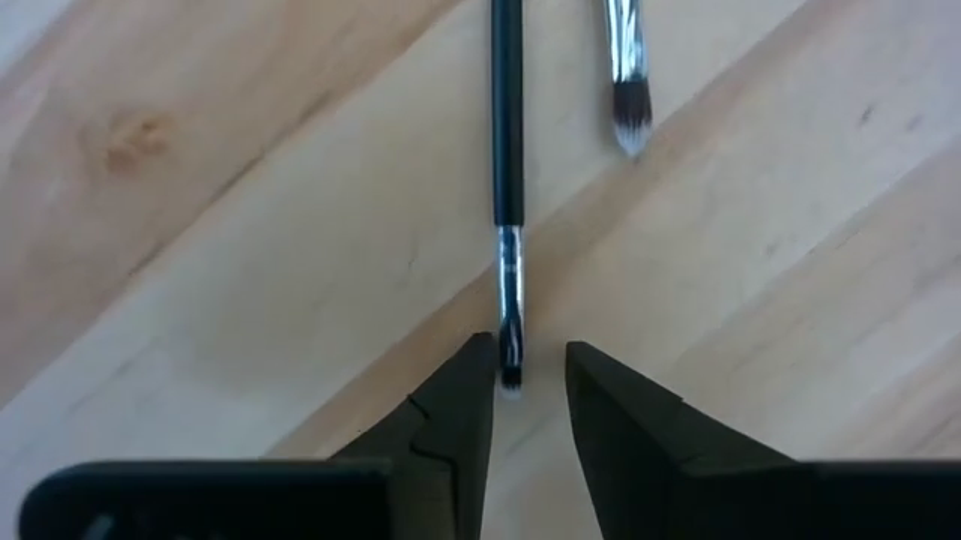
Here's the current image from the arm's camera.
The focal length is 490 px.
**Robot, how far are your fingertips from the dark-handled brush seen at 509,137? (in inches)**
1.9 in

